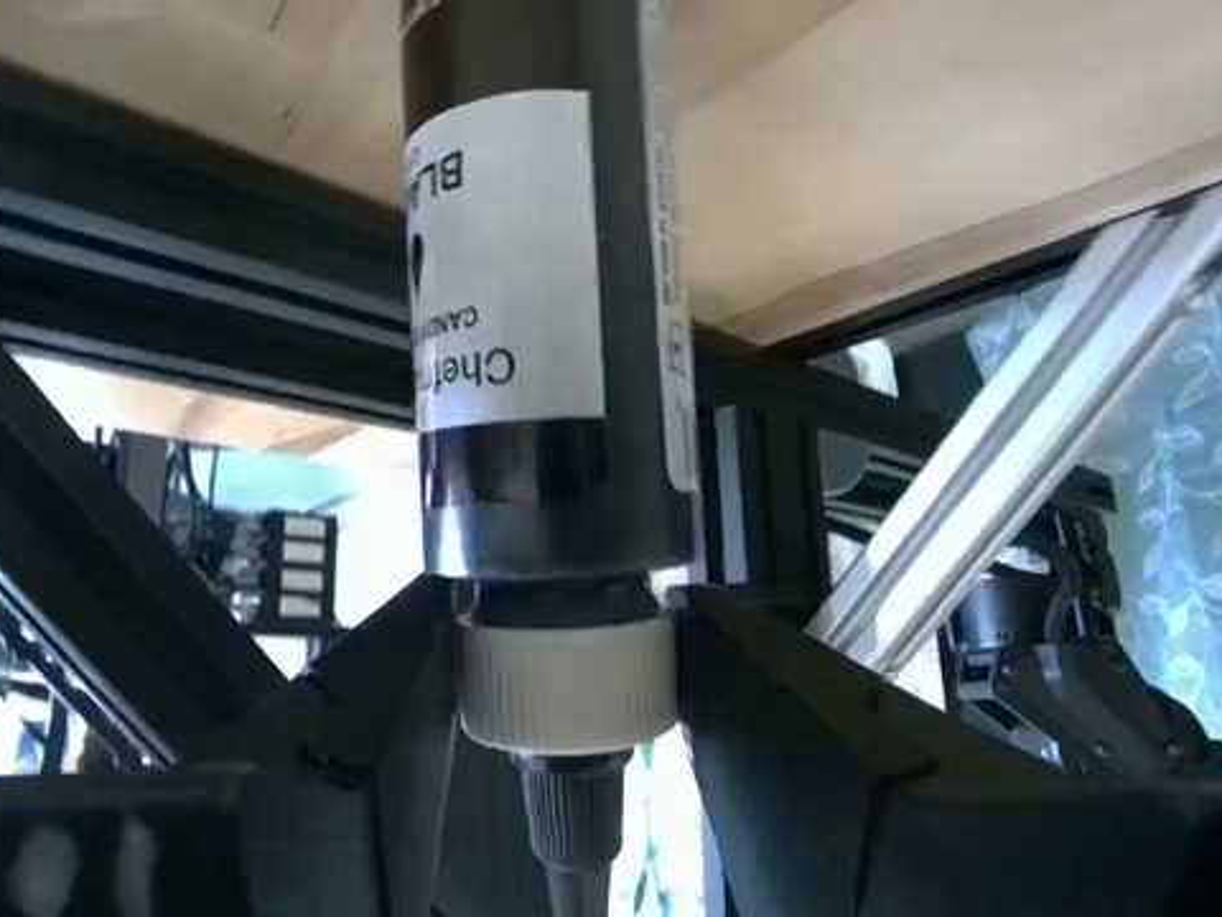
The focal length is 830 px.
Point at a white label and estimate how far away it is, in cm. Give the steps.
Pixel: (500, 154)
Endpoints: (493, 99), (511, 422)
Apparent size = √((511 − 493)² + (422 − 99)²) = 324 px
Real size ≈ 3.6 cm
Depth = focal length × real size ÷ apparent size = 830 × 3.6 ÷ 324 = 9.2 cm
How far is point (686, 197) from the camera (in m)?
0.172
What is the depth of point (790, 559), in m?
0.228
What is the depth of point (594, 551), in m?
0.089
